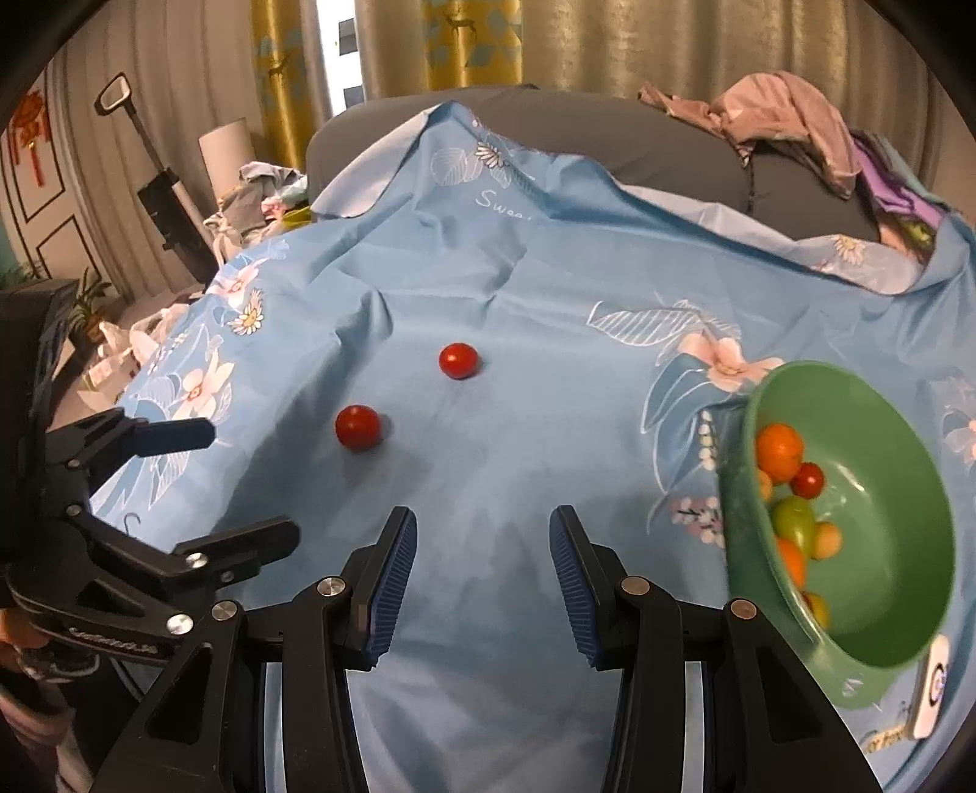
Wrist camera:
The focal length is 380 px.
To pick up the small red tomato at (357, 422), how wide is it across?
3.2 cm
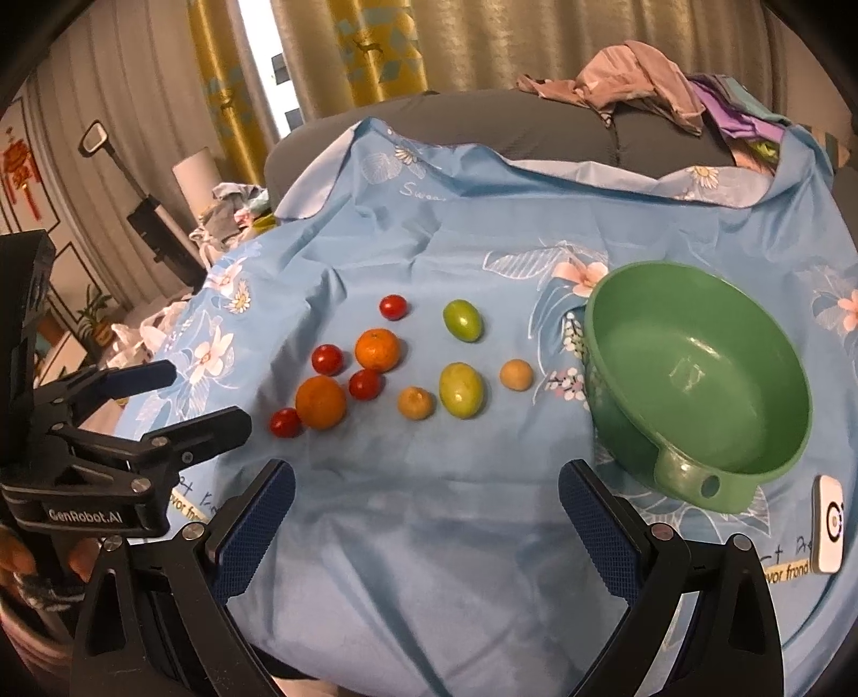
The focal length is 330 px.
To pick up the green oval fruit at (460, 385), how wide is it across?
3.5 cm
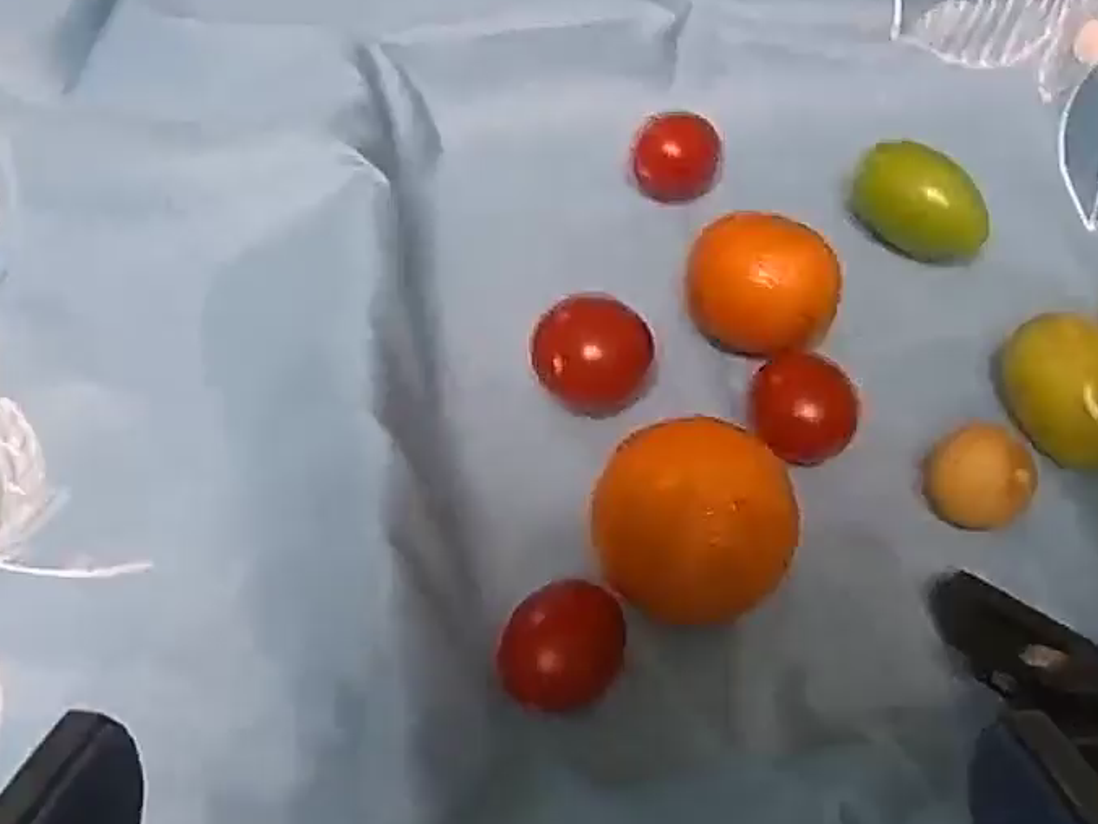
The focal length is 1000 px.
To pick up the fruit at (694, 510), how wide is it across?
4.5 cm
